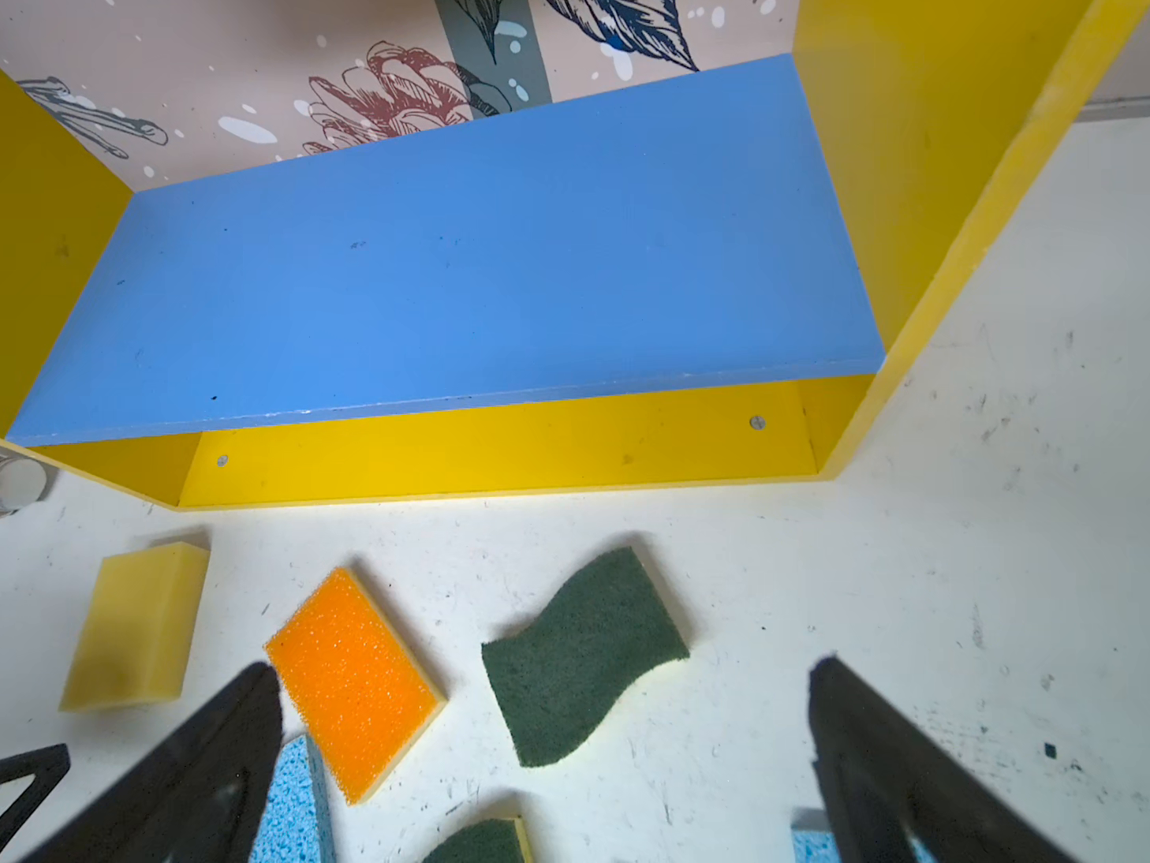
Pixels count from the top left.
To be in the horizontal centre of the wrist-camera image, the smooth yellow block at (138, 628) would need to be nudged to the right.
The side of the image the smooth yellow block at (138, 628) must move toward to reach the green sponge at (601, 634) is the right.
